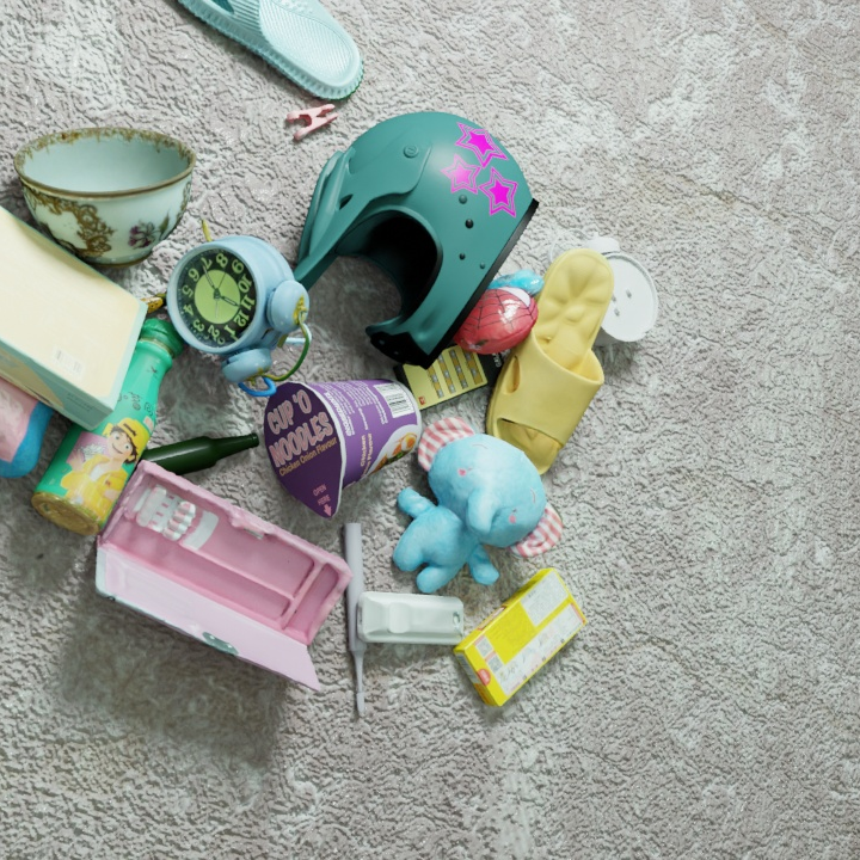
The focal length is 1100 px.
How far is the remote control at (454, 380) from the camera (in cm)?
120.5
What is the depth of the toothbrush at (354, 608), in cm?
110.4
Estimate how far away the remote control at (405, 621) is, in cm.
111.9
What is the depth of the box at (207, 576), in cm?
99.2
